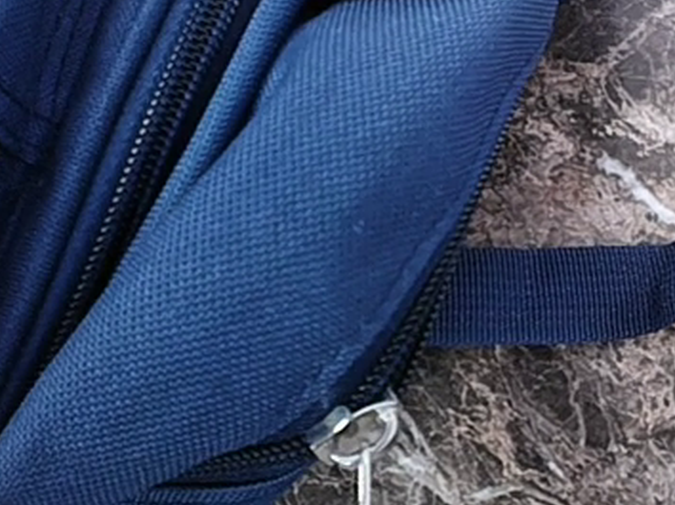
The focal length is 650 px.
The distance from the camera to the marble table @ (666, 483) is 13.1 cm.
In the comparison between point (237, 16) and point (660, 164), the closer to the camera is point (237, 16).
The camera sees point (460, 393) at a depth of 15.2 cm.
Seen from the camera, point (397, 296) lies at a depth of 9.3 cm.
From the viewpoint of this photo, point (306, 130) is 8.3 cm away.
